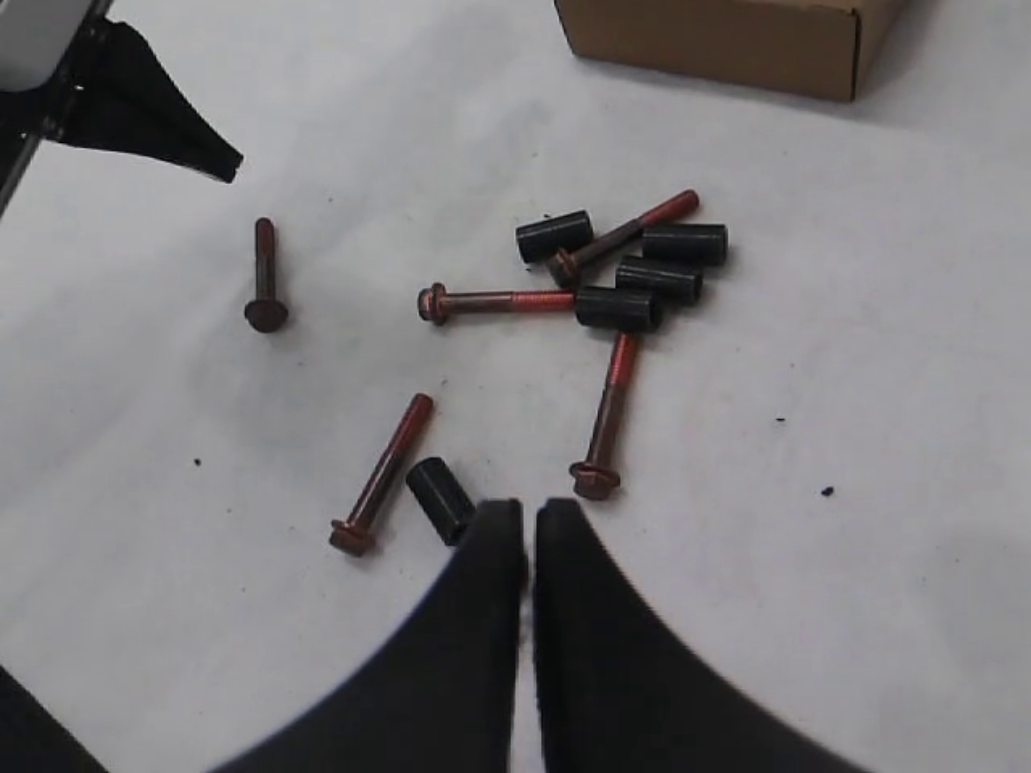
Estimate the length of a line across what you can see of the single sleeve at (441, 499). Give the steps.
Actual span ≈ 1.8 cm
Endpoints: (423, 512), (461, 487)
Span in pixels = √((461 − 423)² + (512 − 487)²) = 45 px
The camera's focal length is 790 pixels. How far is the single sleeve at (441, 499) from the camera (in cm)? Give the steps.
Distance from the camera = focal length × actual span / span in pixels = 790 × 1.8 / 45 = 31.6 cm
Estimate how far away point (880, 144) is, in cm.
34.2
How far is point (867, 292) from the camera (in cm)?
31.3
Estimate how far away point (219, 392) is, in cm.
38.9
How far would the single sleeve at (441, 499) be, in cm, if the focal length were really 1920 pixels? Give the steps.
Distance from the camera = focal length × actual span / span in pixels = 1920 × 1.8 / 45 = 76.8 cm
